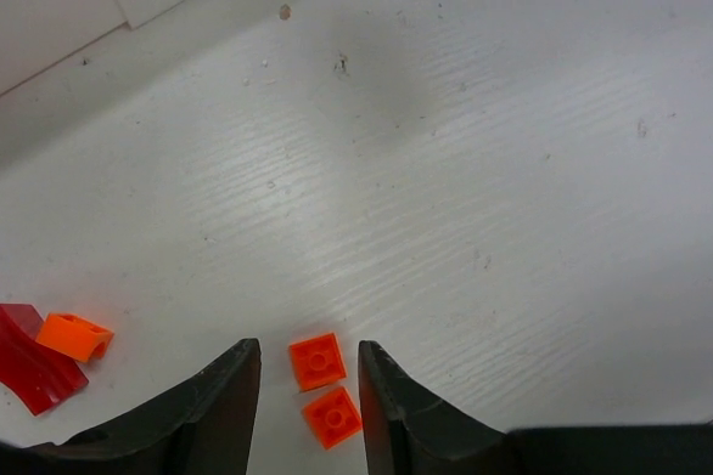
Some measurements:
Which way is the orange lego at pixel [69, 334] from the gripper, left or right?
Left.
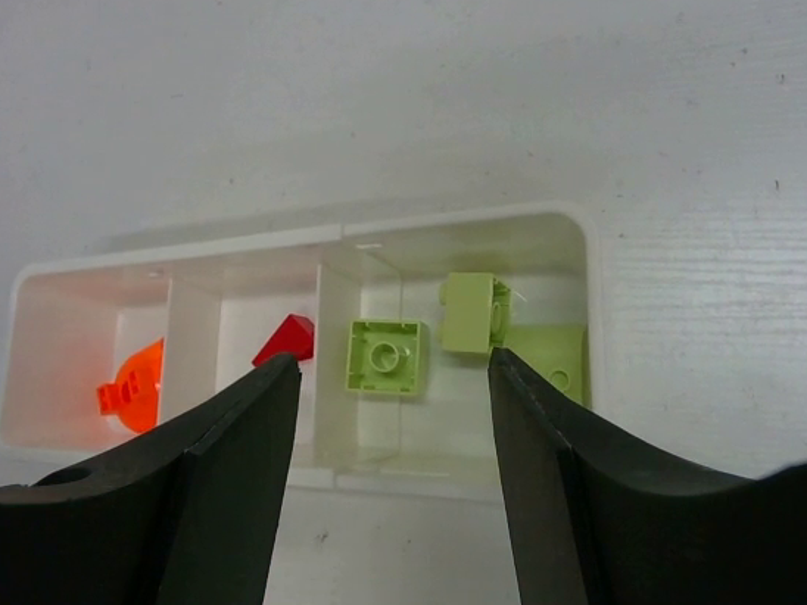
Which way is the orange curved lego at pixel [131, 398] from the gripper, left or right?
Left.
